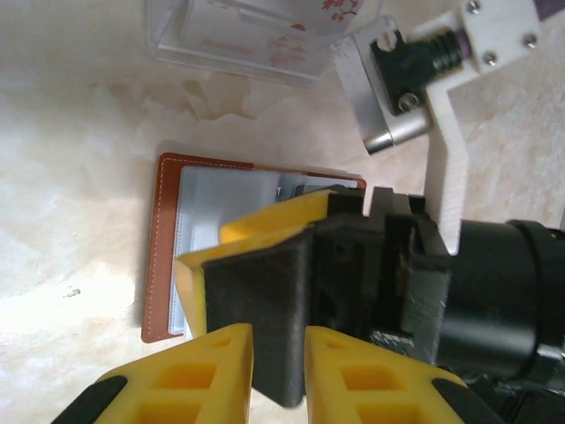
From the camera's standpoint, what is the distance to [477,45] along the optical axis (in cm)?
10.3

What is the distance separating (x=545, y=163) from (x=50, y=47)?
55.1 cm

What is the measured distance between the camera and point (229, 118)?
0.647 feet

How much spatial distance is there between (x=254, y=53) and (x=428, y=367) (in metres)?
0.172

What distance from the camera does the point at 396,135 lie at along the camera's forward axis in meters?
0.111

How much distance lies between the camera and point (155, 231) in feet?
0.596

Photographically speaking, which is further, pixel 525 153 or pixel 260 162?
pixel 525 153

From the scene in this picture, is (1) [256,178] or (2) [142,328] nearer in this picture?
(2) [142,328]

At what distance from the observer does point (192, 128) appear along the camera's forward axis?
0.187m

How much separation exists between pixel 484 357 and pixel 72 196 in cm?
18.1

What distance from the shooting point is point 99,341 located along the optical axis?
0.612 ft

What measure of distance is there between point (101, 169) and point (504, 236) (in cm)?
17.3

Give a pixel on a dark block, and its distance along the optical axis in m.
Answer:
[260,300], 0.109 m

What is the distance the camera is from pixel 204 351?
74mm

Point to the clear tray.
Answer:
[168,40]

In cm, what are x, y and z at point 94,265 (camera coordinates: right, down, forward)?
(-9.3, 2.6, 17.6)

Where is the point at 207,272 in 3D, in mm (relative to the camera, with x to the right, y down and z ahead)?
(-23, 19, 115)

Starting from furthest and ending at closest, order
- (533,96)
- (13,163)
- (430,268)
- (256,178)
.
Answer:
(533,96) > (256,178) > (13,163) > (430,268)

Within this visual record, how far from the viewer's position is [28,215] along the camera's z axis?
0.509 ft
